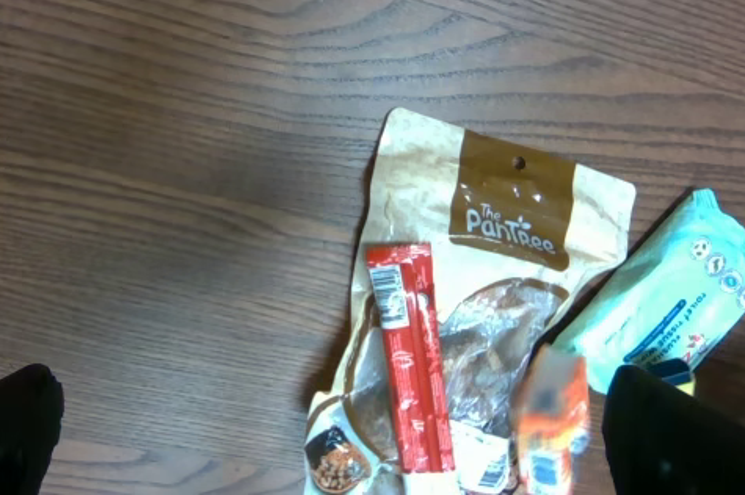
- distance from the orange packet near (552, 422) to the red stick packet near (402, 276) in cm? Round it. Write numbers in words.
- eleven centimetres
